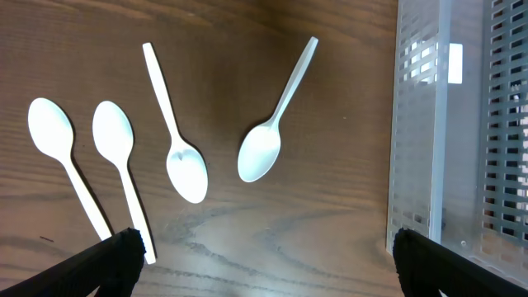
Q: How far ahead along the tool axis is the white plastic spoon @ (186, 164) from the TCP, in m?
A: 0.167m.
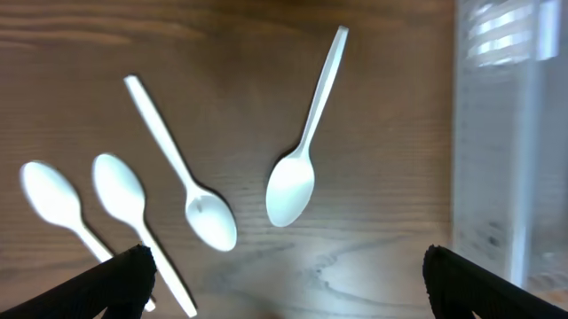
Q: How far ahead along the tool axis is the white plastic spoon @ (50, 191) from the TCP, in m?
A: 0.141m.
